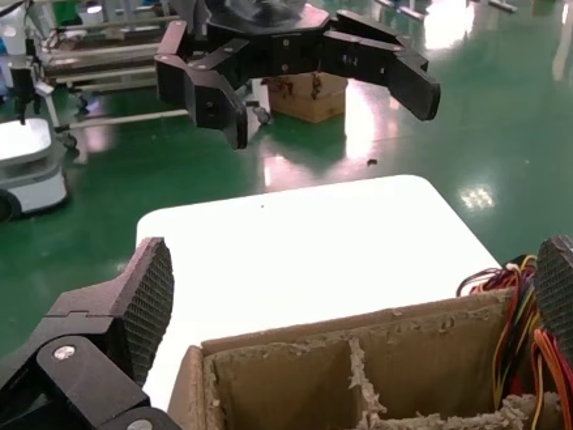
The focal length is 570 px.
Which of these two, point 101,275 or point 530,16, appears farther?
point 530,16

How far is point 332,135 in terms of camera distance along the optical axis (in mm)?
3135

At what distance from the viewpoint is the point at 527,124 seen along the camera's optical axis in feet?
10.16

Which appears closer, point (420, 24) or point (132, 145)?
point (132, 145)

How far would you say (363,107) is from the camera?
3.43 m

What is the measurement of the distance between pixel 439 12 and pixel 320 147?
2869mm

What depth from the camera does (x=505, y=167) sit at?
2.73 metres

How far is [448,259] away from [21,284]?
1821mm

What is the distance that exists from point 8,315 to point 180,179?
103.8cm

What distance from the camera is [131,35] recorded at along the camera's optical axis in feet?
11.36

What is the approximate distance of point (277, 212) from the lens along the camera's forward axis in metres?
1.08

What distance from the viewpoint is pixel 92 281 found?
219.0 cm

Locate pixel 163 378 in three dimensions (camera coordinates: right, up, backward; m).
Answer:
(-0.161, -0.216, -0.758)

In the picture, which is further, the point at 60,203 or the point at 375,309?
the point at 60,203

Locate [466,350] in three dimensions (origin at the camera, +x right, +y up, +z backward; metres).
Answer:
(0.144, -0.108, -0.446)

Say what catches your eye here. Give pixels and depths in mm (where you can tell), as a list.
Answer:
- white table [306,245]: 980 mm
- box [346,387]

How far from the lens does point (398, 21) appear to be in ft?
16.32

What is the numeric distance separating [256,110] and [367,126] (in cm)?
65.8
